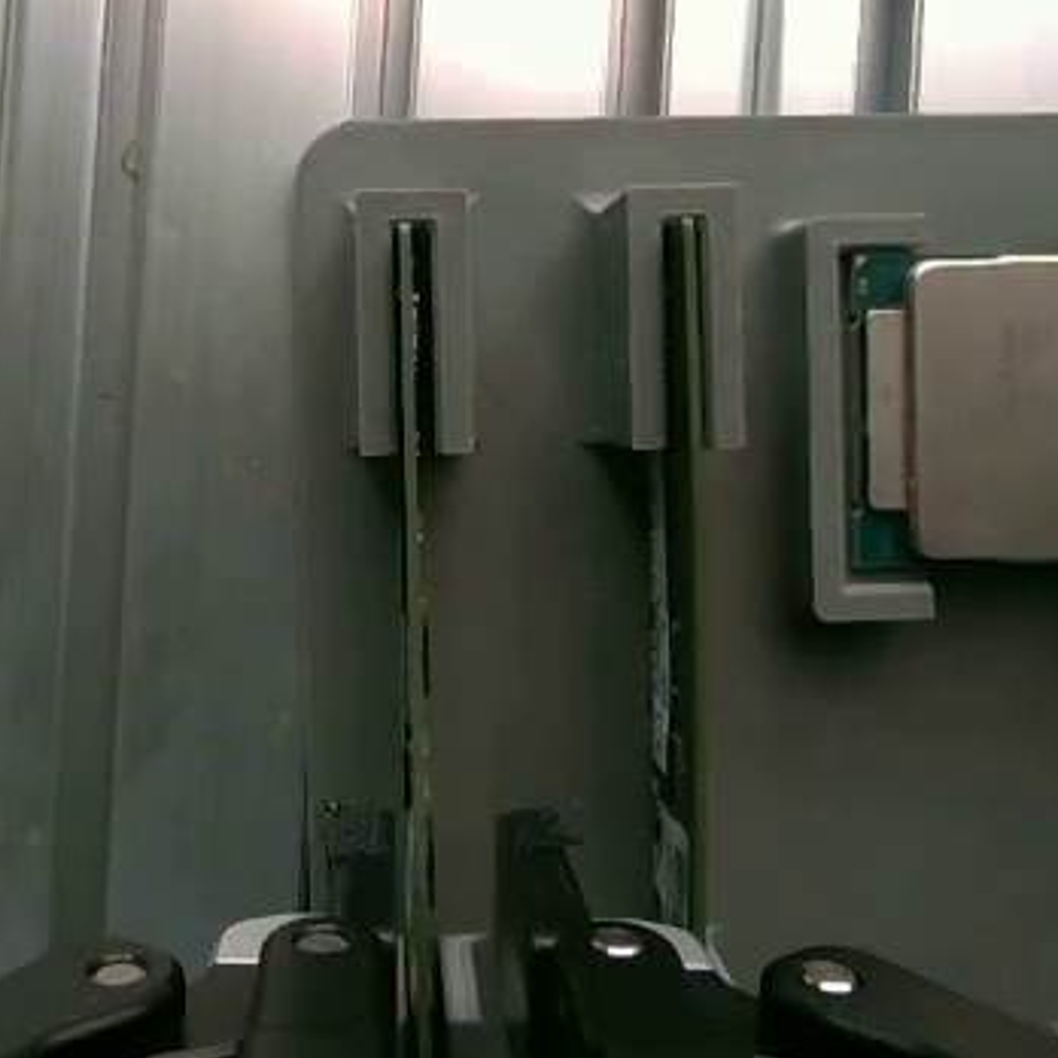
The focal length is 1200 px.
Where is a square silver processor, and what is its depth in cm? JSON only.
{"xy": [1041, 354], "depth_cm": 16.7}
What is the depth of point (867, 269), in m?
0.171
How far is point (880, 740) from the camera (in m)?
0.181
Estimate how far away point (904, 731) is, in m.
0.181
